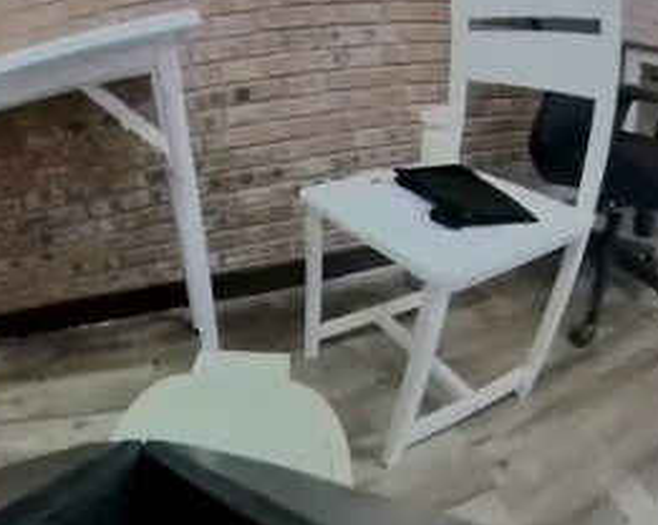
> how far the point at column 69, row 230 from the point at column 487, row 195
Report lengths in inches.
38.8
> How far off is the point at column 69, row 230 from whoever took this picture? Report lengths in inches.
34.3
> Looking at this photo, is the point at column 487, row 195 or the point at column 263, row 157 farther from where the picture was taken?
point at column 263, row 157
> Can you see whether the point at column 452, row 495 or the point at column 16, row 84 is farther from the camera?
point at column 452, row 495
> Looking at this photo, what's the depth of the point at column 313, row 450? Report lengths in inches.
12.5
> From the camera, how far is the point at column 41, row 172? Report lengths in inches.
30.4
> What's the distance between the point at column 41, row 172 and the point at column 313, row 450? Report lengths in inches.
36.9
